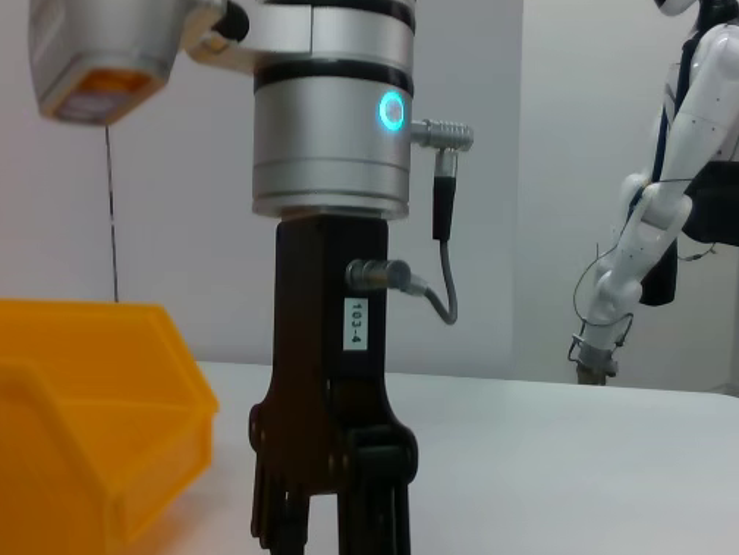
<question>Which one is closer to the lens, the spot at pixel <502, 441> or the spot at pixel <503, 279>, in this image?</question>
<answer>The spot at pixel <502, 441> sits closer.</answer>
<question>Is the spot at pixel <323, 47> further away from the camera than the spot at pixel <669, 44>?</question>
<answer>No</answer>
<question>Identify whichever of the spot at pixel <351, 35> and the spot at pixel <442, 488> lies farther from the camera.</question>
<answer>Farther: the spot at pixel <442, 488></answer>
<question>What is the distance between the camera and the spot at pixel <576, 241>? No need to be exact.</question>
<answer>I'd estimate 243 cm.</answer>
<question>how far between the spot at pixel <576, 241> and the spot at pixel <323, 47>
No need to be exact.</question>
<answer>It's about 223 cm.</answer>
<question>Estimate the real-world distance between the spot at pixel <442, 488> and the spot at pixel <351, 35>. No need to be exact.</question>
<answer>Roughly 36 cm in a straight line.</answer>
